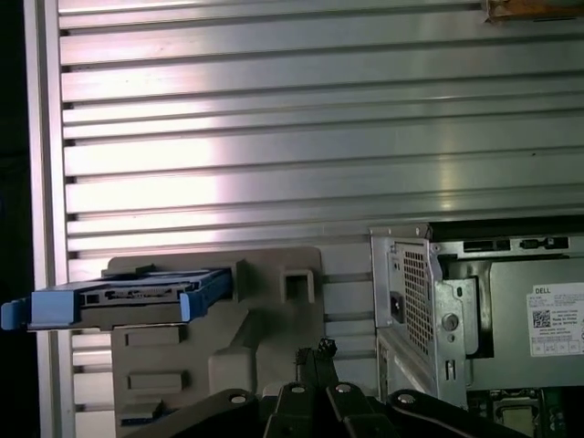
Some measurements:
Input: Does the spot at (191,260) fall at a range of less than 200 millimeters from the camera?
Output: no
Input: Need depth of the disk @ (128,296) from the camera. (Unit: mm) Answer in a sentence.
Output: The camera is 220 millimeters from the disk @ (128,296).
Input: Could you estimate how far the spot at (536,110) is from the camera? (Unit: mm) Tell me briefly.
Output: 375 millimeters or so.
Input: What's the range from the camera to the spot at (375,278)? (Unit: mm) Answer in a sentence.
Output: It's 360 millimeters away.
